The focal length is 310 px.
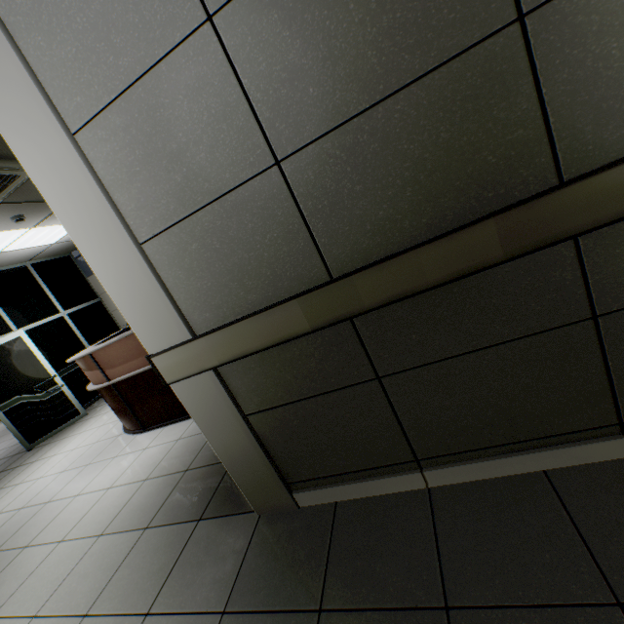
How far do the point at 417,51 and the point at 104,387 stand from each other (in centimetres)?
441

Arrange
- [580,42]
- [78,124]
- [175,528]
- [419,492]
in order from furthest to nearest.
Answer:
[175,528] → [419,492] → [78,124] → [580,42]

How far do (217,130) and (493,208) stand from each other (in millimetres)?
1023

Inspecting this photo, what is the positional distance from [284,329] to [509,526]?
119 cm

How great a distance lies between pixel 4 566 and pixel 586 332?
435 centimetres

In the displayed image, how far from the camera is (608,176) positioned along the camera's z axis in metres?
0.92

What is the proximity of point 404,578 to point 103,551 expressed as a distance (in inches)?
85.3

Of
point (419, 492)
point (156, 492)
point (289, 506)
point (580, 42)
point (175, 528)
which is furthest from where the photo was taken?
point (156, 492)

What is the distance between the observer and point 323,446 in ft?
5.26

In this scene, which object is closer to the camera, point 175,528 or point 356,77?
point 356,77

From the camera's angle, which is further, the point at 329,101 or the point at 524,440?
the point at 524,440

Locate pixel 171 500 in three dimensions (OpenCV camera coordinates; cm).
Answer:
(-108, 144, 238)

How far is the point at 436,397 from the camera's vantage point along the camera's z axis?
137 centimetres

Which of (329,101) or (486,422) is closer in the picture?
(329,101)

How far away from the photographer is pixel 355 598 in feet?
4.09

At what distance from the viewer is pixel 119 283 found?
1459mm

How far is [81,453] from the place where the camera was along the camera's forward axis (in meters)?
4.27

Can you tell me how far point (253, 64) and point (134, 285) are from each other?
102cm

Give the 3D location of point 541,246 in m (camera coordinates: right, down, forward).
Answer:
(0.76, -0.22, 1.03)

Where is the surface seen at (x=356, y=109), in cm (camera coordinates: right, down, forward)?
(15, -68, 104)

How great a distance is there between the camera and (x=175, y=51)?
1.09 m

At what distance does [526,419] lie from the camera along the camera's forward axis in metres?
1.32

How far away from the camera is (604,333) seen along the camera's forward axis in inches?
44.6
